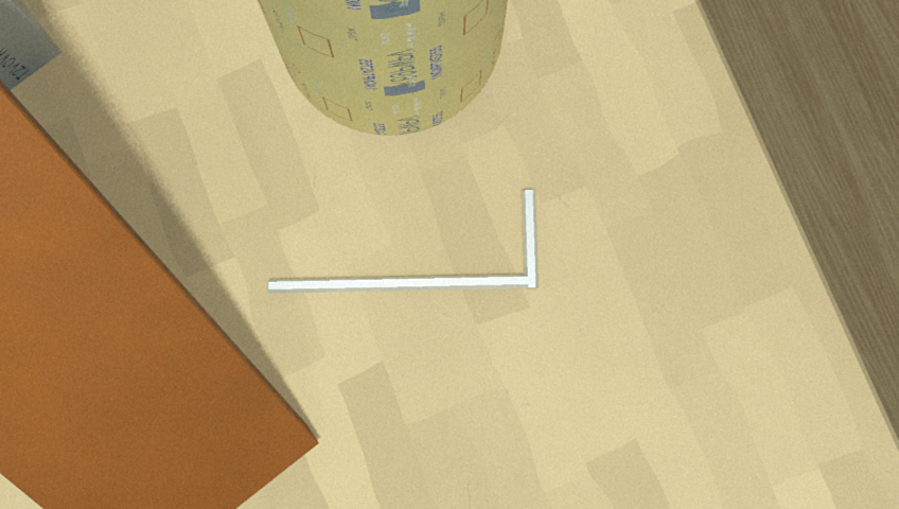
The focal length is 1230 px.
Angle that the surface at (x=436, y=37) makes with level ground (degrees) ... 90
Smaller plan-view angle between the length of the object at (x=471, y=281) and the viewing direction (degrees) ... 88
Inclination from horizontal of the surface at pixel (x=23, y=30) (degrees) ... 90
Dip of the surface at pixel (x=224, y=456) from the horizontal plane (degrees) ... 46
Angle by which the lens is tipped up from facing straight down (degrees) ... 9
